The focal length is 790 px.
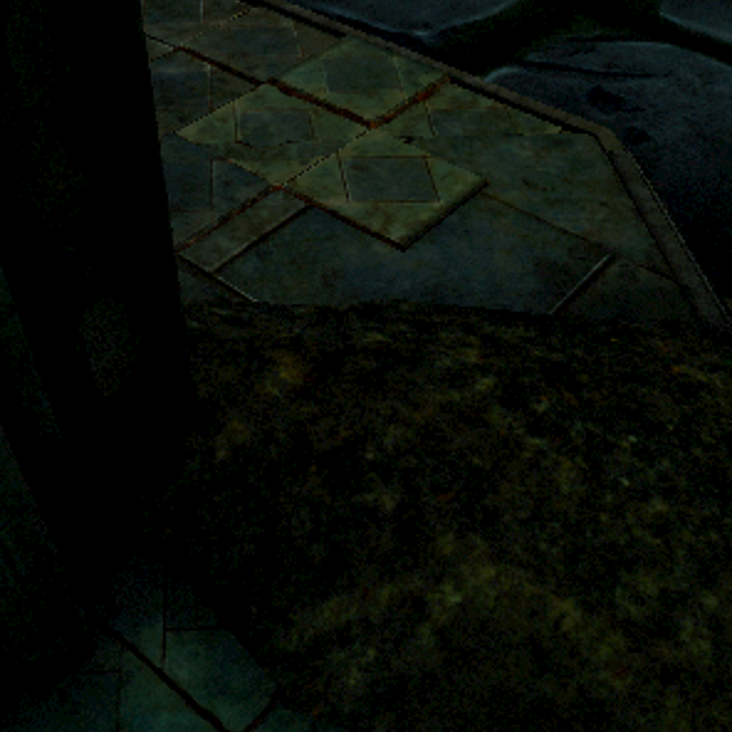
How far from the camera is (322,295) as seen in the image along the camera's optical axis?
3761 millimetres

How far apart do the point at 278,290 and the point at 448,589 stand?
1.90 metres

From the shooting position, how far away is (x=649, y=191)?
453cm

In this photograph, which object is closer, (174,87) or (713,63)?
(174,87)

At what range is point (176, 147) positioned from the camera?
4.52 meters

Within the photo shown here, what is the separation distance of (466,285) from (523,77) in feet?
9.22

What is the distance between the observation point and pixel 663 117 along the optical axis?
5834 millimetres

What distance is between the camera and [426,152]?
15.4ft

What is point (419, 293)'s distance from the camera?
3.82 metres

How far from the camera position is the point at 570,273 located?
4.00 meters

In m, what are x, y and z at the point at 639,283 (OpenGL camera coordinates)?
(1.28, 0.35, -3.98)

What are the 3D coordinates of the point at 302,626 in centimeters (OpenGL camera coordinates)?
(-19, -79, -226)

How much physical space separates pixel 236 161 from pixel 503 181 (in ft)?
4.70

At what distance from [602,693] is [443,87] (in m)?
4.06

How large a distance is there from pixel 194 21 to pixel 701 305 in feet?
12.8

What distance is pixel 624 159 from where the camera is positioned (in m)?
4.74

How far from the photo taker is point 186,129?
4712 millimetres

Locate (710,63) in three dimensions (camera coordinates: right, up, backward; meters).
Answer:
(2.47, 2.10, -6.46)

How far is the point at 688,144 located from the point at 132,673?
4.93 m
